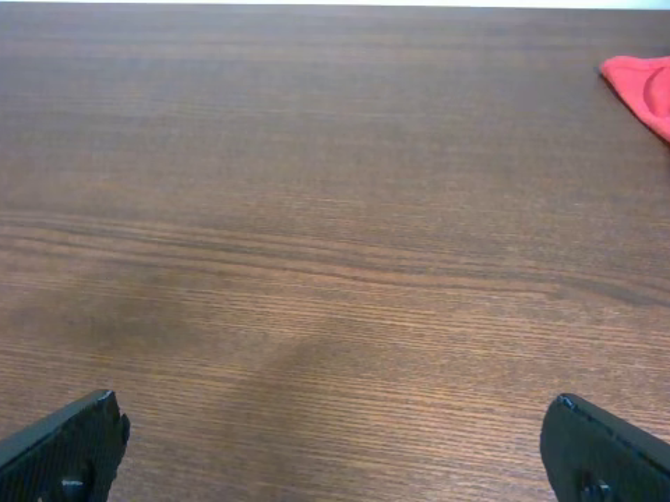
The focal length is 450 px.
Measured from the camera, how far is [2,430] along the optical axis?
21.9cm

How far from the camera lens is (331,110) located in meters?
0.395

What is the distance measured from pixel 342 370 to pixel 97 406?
6.32 inches

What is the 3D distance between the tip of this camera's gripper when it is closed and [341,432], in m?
0.129

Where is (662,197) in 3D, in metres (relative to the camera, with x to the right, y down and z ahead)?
(0.227, -0.037, 0.312)

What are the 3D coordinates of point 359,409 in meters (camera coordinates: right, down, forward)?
(0.012, 0.077, 0.221)

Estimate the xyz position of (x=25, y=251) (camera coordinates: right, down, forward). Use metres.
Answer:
(-0.204, 0.000, 0.295)

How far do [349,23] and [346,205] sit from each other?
0.993ft

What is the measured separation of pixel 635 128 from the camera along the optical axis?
1.203 ft

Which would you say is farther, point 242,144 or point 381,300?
point 242,144

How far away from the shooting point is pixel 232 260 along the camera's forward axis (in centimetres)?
28.6

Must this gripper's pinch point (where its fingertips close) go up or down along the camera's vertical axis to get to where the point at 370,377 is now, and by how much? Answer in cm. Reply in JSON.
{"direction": "down", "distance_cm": 3.0}

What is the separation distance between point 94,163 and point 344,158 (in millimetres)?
198

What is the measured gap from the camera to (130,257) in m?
0.290

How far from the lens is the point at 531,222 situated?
0.300 m

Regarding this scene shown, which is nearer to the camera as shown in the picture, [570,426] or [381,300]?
[570,426]

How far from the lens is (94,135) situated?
1.250 ft

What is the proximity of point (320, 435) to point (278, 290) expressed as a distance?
0.291 ft

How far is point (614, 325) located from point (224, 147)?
11.72 inches

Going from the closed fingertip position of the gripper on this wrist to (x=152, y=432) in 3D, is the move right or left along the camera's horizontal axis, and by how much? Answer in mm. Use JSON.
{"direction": "left", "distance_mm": 87}

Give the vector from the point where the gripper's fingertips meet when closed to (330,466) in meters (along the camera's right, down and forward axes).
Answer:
(-0.001, 0.063, 0.109)

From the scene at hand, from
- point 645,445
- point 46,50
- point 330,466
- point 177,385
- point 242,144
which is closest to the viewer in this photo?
point 645,445

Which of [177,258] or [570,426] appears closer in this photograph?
[570,426]

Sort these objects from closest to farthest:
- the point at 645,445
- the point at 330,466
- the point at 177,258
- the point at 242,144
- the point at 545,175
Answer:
the point at 645,445
the point at 330,466
the point at 177,258
the point at 545,175
the point at 242,144

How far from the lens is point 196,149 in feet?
1.192

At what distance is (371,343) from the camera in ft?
0.801
